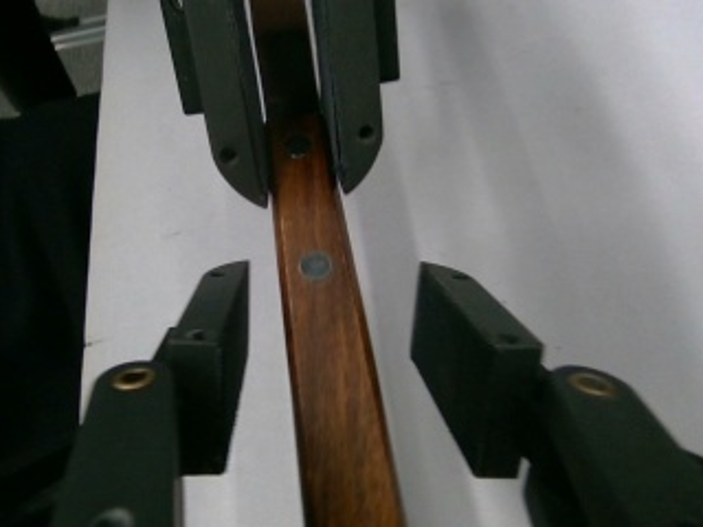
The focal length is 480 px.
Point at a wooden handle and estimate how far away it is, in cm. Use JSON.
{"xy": [346, 455], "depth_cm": 7.5}
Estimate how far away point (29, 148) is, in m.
0.259
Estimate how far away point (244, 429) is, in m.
0.136
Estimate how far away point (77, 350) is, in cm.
22.1
